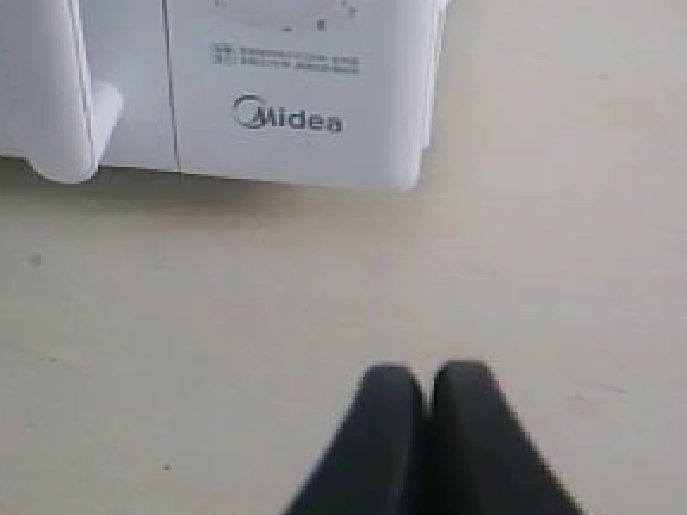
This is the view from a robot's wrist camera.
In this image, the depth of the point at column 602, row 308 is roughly 0.373m.
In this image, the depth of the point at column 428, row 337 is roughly 0.363m.
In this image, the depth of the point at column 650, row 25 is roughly 0.507m.
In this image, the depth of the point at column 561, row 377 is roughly 0.351m.
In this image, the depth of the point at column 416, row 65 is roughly 0.357m.
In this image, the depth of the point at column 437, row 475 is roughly 0.097m.
